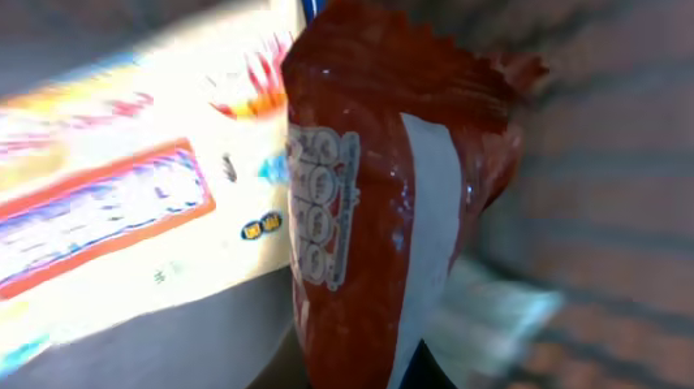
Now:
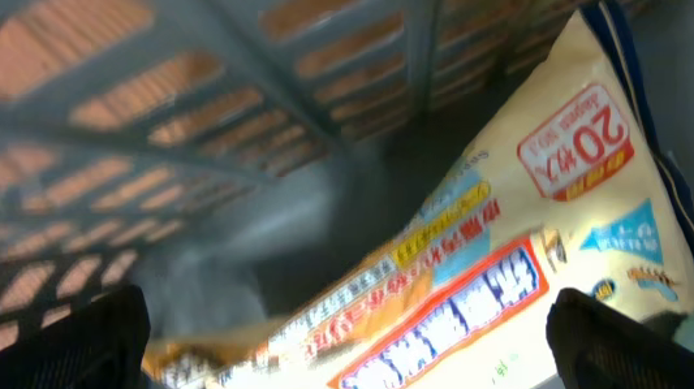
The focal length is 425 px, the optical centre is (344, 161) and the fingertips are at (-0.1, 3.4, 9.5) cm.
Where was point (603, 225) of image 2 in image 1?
[273, 157]
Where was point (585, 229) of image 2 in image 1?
[258, 155]
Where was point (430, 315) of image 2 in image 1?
[78, 193]
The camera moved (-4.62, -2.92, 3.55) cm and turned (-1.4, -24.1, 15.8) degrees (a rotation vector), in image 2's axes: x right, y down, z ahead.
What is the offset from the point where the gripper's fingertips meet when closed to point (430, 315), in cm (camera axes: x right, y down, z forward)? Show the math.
Match in image 1: (78, 193)
Lens distortion: small
Without the rotation = (78, 193) rotated by (1.4, 24.1, -15.8) degrees = (297, 217)
Disparity in x = 297 - 430 = -133 px
Pixels from centre = 297 - 344 = -47 px
Depth = (focal length × move right - pixels from centre × move ahead) / disparity = (425 × (-4.62) - (-47) × 3.55) / (-133) = (-1963.5 - (-166.85)) / (-133) = -1796.65 / (-133) = 13.5 cm
Right of the camera = (x - centre x) × depth / focal length = (430 - 344) × 13.5 / 425 = 2.7 cm
Down from the camera = (y - centre y) × depth / focal length = (315 - 161) × 13.5 / 425 = 4.9 cm
Offset = (right, down, depth) - fingertips = (2.7, 4.9, 13.5) - (-0.1, 3.4, 9.5) = (2.8, 1.5, 4.0) cm
If I closed now, would that point be between the fingertips? no
